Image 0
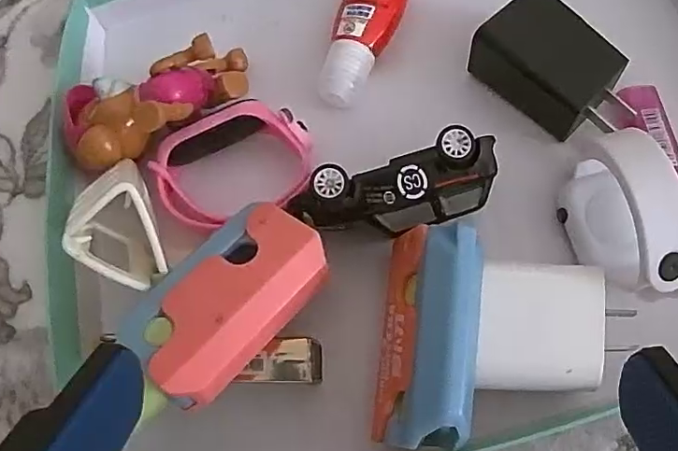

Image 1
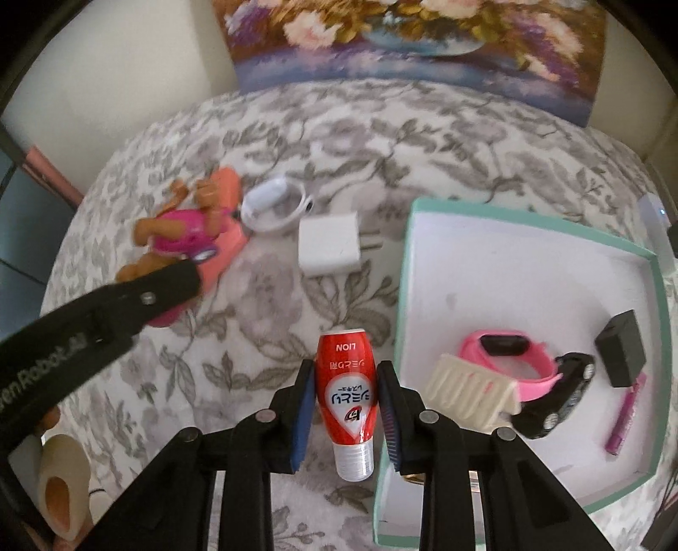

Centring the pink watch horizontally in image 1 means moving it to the left.
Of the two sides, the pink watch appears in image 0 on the left.
